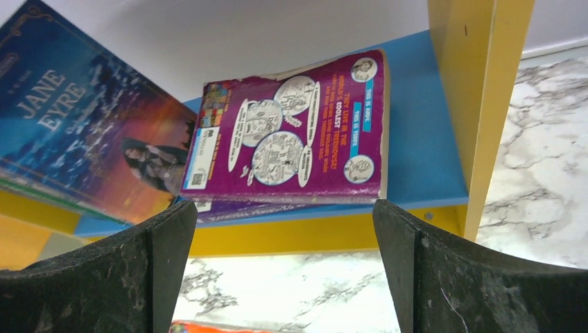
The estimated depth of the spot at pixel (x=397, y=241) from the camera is 0.115m.
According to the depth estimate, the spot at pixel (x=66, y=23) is 0.285m from the camera.
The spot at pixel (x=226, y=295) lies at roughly 0.434m from the camera.
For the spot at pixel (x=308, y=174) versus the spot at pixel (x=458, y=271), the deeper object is the spot at pixel (x=308, y=174).
